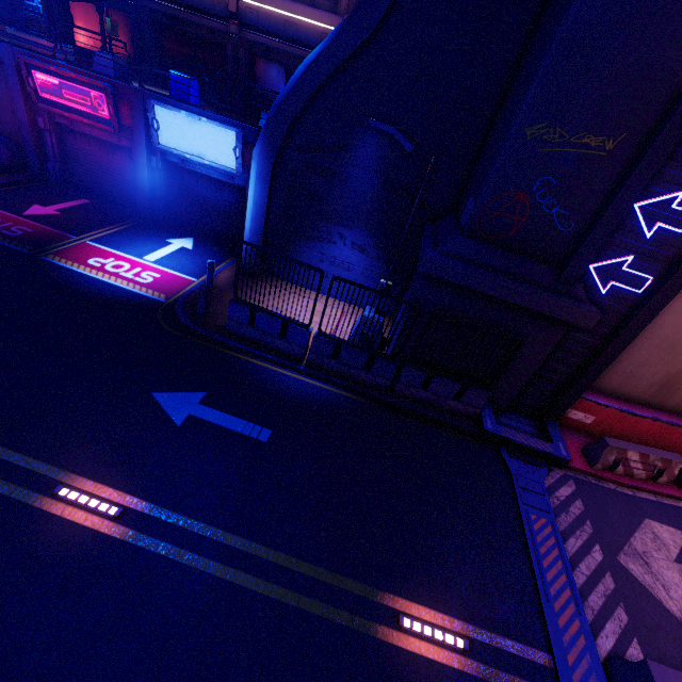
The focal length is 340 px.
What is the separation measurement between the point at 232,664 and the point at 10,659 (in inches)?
108

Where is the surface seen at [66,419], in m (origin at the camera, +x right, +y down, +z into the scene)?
(-5.59, 1.60, 6.95)

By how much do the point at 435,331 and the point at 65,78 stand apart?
1630 centimetres

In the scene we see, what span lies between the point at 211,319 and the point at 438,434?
7.48 m

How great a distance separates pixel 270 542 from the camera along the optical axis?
20.1 feet

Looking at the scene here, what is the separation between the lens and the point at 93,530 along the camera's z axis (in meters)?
5.57

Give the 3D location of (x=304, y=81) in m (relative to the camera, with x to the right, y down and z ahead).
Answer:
(-1.05, -7.41, 9.73)

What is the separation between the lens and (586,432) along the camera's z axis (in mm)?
10875

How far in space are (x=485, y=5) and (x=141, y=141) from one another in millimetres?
12591

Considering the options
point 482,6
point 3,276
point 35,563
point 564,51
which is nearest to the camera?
point 35,563

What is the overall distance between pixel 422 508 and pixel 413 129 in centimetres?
1023

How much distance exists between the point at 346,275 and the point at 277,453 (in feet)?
24.6

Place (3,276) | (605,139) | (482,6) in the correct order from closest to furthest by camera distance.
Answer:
(605,139)
(482,6)
(3,276)

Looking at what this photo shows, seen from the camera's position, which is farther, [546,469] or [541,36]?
[546,469]

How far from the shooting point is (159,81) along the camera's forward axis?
1700cm

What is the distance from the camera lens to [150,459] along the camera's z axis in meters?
6.74

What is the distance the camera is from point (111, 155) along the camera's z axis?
1502 centimetres

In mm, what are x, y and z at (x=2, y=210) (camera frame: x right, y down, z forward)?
(-12573, -4851, 12672)

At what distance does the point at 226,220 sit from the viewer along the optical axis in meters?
15.5

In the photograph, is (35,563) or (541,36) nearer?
(35,563)

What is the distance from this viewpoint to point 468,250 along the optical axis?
8422 mm

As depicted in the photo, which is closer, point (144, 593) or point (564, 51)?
point (144, 593)

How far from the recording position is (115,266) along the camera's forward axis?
1168cm
